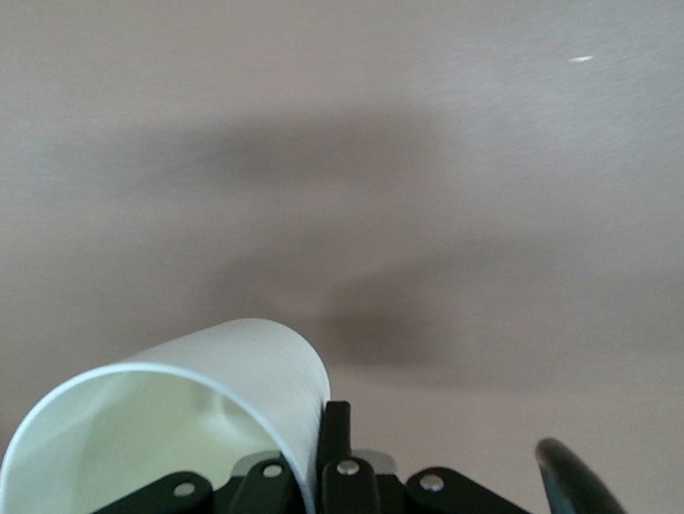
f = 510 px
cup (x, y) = column 184, row 418
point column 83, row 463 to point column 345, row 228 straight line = 13.8 cm
